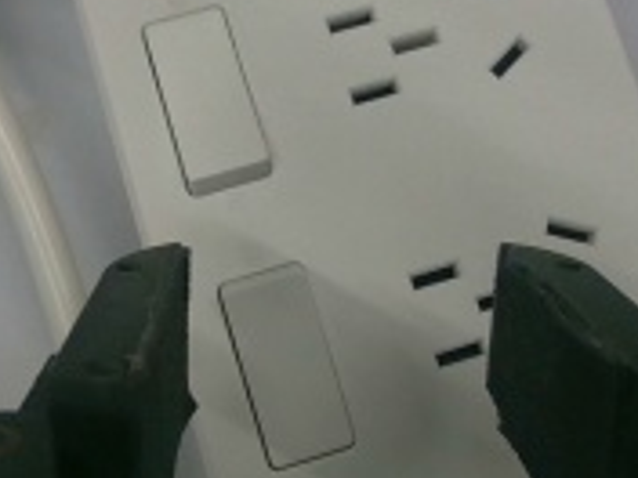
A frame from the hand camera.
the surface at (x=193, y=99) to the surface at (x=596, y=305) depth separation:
1.6 inches.
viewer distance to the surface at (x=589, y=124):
5.2 inches.
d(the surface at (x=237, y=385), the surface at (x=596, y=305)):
2.2 inches.
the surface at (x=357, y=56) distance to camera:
5.1 inches.
